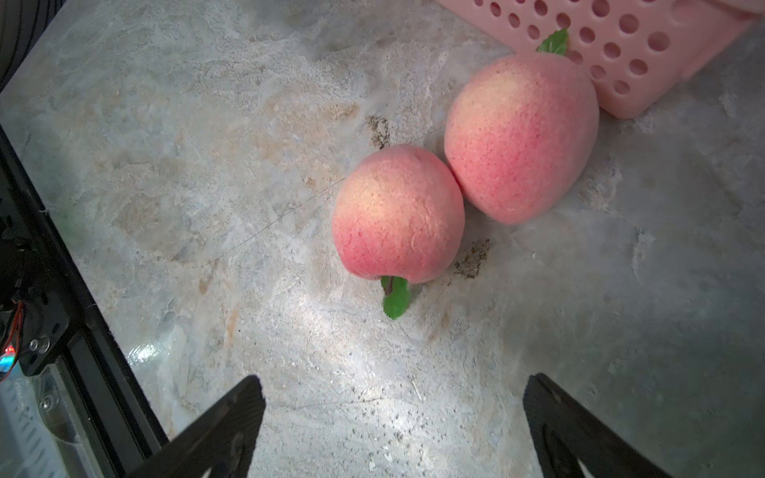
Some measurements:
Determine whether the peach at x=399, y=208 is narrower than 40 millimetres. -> No.
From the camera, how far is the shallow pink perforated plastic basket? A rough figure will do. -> 124 millimetres.
